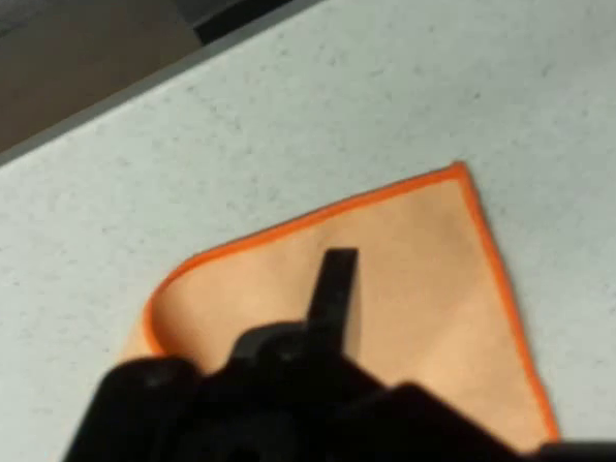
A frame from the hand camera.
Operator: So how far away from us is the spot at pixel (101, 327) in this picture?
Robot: Approx. 40.3 cm.
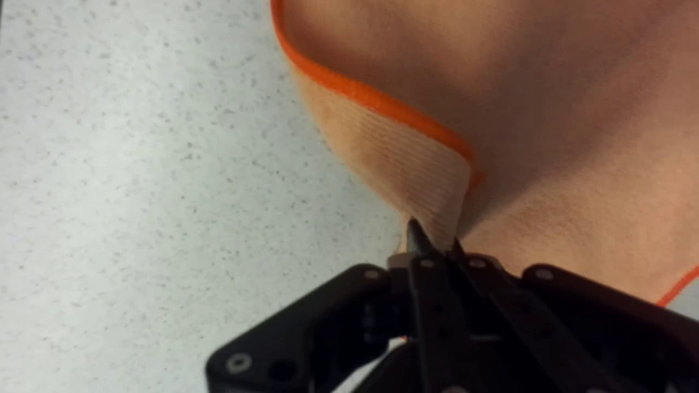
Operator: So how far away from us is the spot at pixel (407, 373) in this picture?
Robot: Approx. 8.5 cm.
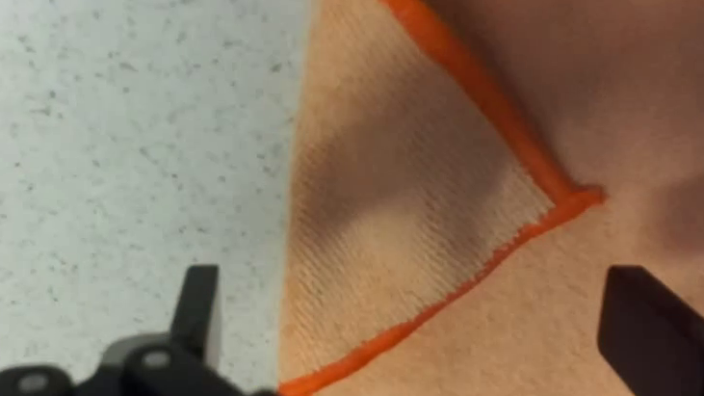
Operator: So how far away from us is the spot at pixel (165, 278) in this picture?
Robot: Approx. 20.7 cm.
